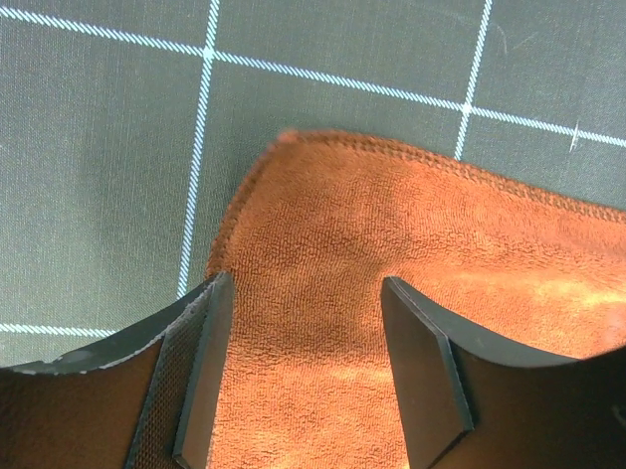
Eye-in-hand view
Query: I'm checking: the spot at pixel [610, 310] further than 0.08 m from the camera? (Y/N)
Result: Y
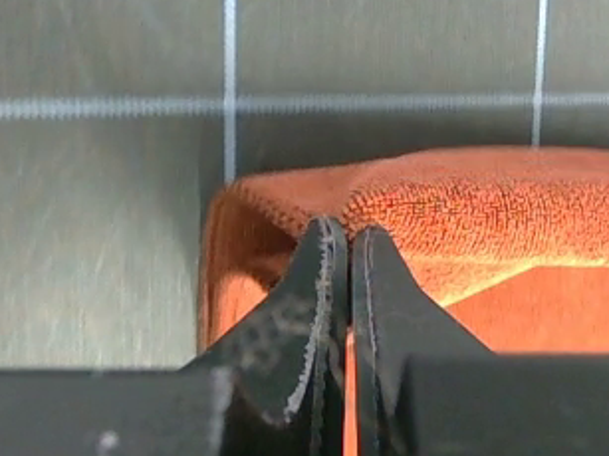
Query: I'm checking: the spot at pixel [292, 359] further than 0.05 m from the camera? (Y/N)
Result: Y
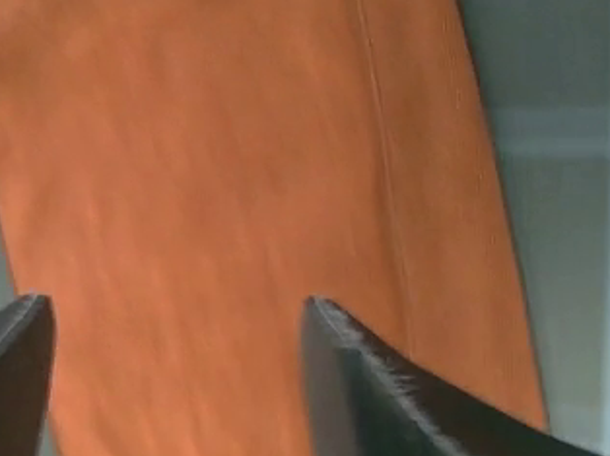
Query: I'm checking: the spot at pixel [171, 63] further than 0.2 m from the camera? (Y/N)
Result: Y
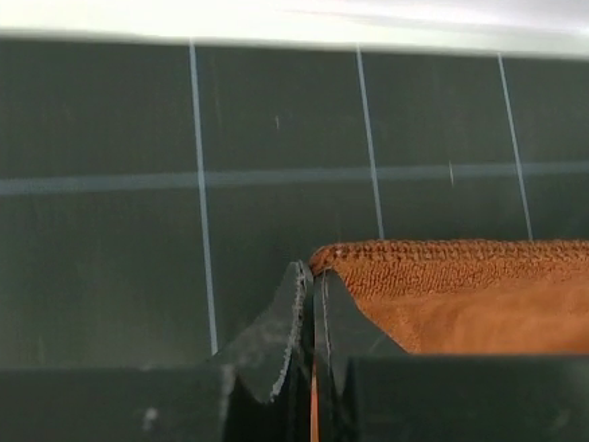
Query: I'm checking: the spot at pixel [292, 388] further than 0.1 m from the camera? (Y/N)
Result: N
